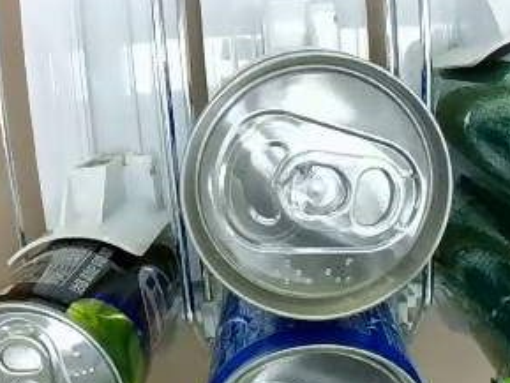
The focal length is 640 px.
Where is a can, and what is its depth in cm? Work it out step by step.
Pixel: (318, 182)
Opposite edges: (189, 143), (442, 227)
Span in pixels = √((442 − 189)² + (227 − 143)²) = 267 px
Physical span ≈ 5.0 cm
Distance = focal length × physical span ÷ span in pixels = 640 × 5.0 ÷ 267 = 12.0 cm
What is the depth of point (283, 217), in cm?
11.8
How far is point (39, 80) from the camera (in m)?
0.245
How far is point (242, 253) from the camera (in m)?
0.120
